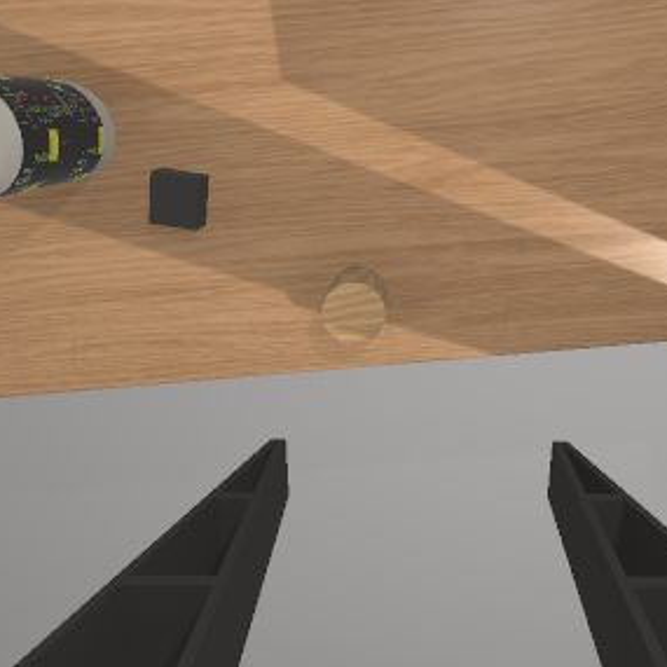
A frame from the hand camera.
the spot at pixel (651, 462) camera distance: 59.7 in
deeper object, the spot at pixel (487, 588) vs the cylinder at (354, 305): the spot at pixel (487, 588)
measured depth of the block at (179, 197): 16.3 in
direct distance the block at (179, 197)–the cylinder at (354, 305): 5.6 in
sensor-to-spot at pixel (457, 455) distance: 62.2 in
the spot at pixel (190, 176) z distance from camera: 16.1 in
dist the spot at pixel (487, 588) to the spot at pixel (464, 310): 60.5 in
